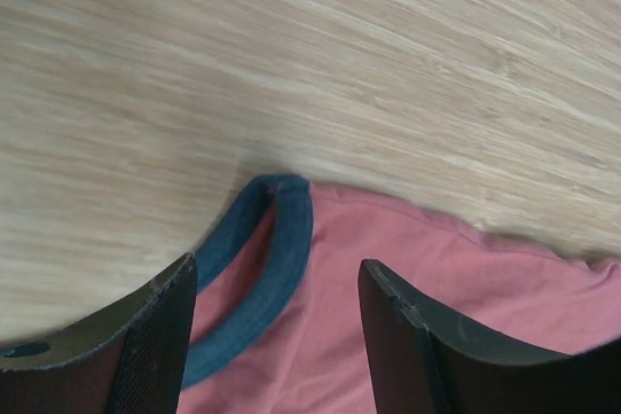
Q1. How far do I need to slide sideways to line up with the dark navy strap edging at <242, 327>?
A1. 18 mm left.

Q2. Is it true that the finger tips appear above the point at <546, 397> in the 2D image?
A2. Yes.

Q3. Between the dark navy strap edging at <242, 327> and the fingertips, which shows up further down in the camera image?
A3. The dark navy strap edging at <242, 327>.

